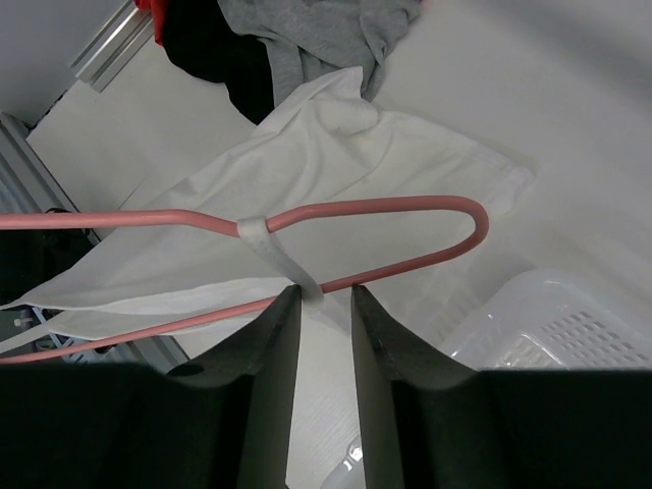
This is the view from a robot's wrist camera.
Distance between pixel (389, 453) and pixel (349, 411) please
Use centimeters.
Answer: Around 35.3 centimeters, point to point.
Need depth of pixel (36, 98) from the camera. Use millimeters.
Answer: It's about 609 millimeters away.
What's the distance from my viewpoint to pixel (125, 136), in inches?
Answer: Its depth is about 20.8 inches.
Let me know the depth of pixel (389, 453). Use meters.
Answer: That's 0.064 meters.
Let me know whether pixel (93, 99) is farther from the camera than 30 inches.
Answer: no
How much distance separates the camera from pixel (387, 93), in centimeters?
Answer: Its depth is about 44.2 centimeters.
